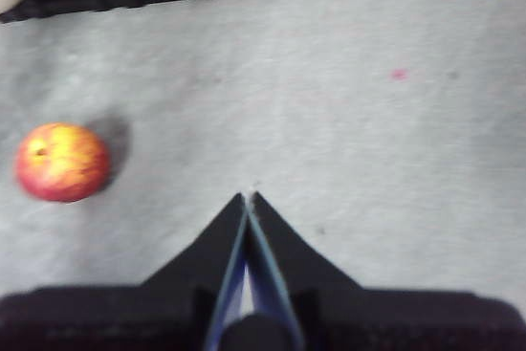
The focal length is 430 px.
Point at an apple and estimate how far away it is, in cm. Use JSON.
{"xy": [62, 164], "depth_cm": 37.2}
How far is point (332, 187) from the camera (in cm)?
32.9
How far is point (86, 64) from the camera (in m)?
0.476
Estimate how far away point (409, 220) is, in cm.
30.1
